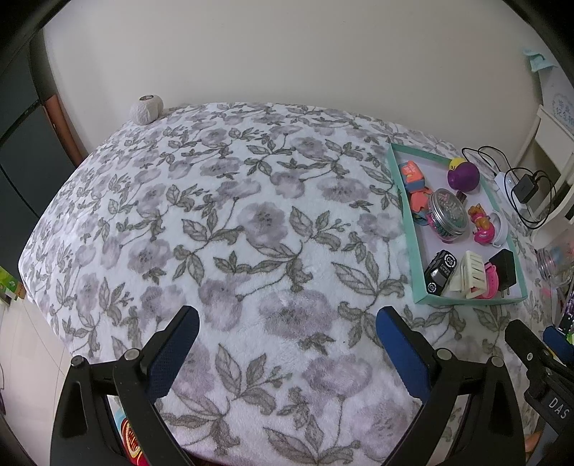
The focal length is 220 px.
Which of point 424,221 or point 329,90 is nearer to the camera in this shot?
point 424,221

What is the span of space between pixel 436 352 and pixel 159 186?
41.0 centimetres

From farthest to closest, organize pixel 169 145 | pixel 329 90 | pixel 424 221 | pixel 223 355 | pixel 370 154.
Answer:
1. pixel 329 90
2. pixel 169 145
3. pixel 370 154
4. pixel 424 221
5. pixel 223 355

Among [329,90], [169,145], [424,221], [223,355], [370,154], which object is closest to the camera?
[223,355]

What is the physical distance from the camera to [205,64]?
0.447m

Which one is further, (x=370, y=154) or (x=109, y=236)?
(x=370, y=154)

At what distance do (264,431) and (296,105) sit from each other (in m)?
0.630

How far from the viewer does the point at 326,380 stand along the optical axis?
0.180m

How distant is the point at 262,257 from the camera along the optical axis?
25.3 cm

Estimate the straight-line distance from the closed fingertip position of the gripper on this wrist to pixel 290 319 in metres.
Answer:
0.092

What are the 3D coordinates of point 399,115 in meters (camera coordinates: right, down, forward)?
(0.296, -0.343, 0.446)

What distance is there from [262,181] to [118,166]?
381 millimetres

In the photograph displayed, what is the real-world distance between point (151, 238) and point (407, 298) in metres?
0.340

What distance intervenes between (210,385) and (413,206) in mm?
326

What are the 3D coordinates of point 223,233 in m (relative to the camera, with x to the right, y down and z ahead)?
(-0.080, -0.016, 0.272)

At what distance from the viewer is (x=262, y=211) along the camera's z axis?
289 millimetres

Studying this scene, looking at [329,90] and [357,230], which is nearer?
[357,230]

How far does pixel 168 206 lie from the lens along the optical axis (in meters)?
0.302

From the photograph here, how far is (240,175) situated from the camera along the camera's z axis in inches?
12.98

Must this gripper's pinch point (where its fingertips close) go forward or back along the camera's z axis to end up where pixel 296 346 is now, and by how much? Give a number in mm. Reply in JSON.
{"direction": "forward", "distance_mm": 69}

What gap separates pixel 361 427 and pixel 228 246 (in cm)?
25.1

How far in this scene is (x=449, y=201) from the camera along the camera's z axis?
23.2 cm

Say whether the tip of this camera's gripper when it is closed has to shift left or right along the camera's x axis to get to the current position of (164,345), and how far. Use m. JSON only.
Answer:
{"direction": "left", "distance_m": 0.049}

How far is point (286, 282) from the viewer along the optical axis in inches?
9.28

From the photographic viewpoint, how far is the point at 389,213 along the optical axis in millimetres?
284

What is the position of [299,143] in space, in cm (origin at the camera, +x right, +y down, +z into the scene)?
(2.5, -18.9, 37.5)

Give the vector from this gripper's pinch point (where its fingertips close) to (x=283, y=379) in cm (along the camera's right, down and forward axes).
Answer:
(-0.2, 9.1, 5.1)
